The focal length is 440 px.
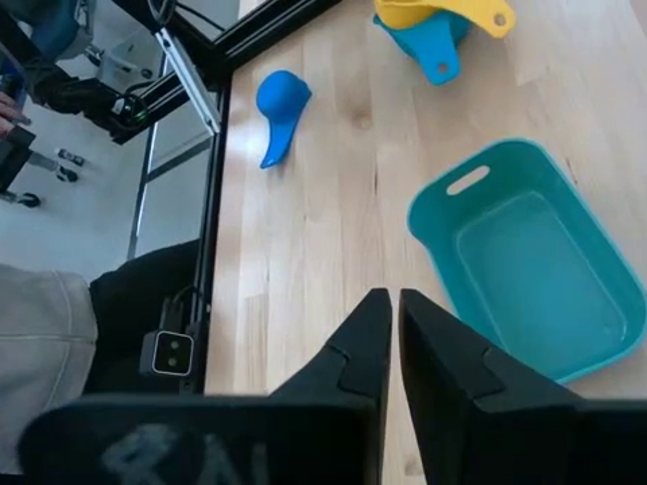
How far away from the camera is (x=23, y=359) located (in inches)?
26.94

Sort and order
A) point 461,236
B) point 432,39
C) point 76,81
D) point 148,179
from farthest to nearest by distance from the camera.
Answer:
point 148,179 > point 76,81 > point 432,39 > point 461,236

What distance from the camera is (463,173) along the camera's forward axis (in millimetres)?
304

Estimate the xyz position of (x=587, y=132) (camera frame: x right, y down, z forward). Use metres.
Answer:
(0.197, -0.082, 0.310)

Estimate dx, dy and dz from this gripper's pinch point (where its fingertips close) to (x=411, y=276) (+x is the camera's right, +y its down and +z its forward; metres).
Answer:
(0.057, 0.011, 0.255)

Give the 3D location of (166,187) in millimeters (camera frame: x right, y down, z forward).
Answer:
(-817, -286, 2328)

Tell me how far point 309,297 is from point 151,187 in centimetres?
224.0

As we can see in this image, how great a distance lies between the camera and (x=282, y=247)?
1.554 ft

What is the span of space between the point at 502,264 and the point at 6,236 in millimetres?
3429

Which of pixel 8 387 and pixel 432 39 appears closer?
pixel 432 39

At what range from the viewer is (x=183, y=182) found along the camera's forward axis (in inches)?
87.45

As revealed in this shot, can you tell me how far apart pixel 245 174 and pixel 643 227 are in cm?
43.1

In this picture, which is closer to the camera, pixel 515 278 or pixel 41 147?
pixel 515 278

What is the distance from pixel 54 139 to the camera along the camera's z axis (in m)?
2.792

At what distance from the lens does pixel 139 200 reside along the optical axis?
245.6 centimetres

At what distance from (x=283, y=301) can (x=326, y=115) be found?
8.59 inches

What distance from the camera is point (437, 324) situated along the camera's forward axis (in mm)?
86

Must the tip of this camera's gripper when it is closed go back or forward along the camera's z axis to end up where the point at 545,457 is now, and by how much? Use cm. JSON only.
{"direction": "back", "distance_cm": 6.5}

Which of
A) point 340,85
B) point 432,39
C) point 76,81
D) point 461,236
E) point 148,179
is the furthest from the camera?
point 148,179

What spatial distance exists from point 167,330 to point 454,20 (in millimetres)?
422

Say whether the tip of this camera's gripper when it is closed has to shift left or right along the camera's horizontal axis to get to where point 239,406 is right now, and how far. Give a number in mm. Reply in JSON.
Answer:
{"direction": "left", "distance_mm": 24}

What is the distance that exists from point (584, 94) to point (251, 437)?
1.236 feet

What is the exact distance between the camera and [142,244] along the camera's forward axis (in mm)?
2286

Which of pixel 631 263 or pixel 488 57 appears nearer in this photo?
pixel 631 263

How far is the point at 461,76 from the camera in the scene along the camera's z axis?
15.72 inches

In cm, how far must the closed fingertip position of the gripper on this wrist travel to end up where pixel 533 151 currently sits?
22.2

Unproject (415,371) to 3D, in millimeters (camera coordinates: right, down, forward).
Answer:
(19, 27, 89)
